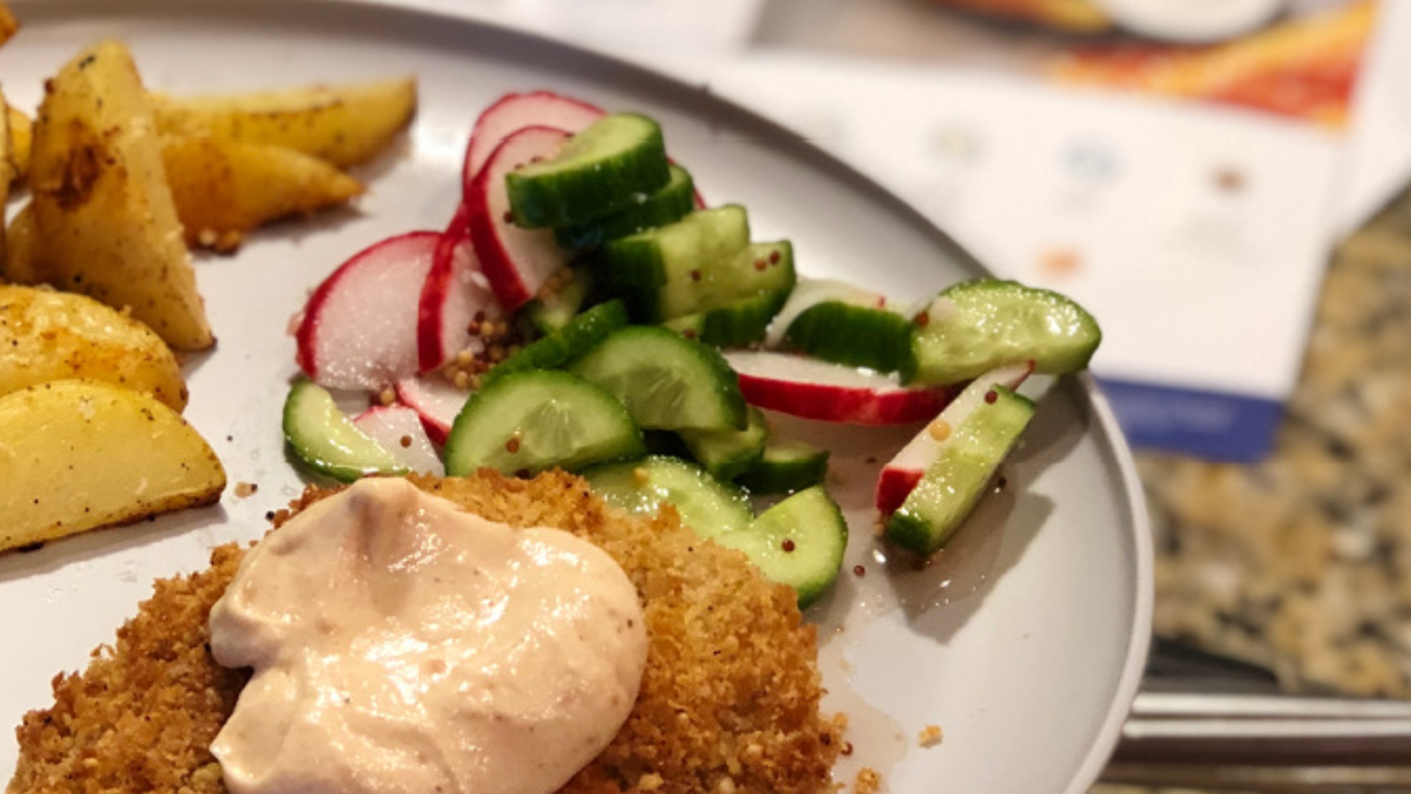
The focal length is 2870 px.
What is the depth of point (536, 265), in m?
0.475
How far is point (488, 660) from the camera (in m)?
0.389
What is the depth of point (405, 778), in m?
0.381
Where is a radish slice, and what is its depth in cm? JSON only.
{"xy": [832, 390], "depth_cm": 45.9}
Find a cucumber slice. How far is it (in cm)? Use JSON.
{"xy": [541, 424], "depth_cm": 44.8}
